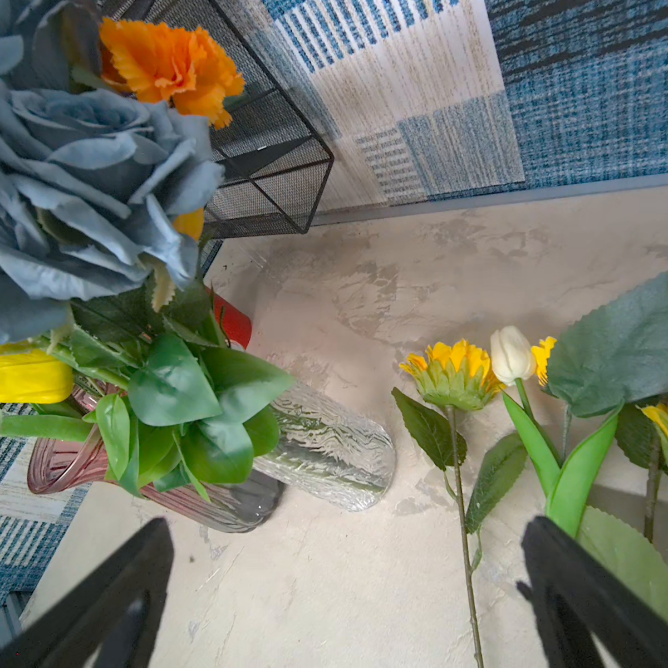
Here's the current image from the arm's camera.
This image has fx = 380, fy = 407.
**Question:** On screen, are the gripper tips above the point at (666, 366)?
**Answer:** No.

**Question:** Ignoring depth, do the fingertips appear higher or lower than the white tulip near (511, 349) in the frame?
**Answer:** In the frame, the fingertips appear lower than the white tulip near (511, 349).

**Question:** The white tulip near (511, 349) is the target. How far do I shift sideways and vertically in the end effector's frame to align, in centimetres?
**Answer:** You'd move 12.9 centimetres right and 5.9 centimetres down.

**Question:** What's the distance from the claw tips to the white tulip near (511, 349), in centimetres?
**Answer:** My estimate: 24.7 centimetres.

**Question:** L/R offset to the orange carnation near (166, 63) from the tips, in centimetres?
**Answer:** Roughly 8.7 centimetres left.

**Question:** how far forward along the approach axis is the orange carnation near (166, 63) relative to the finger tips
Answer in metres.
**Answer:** Something like 0.147 metres.

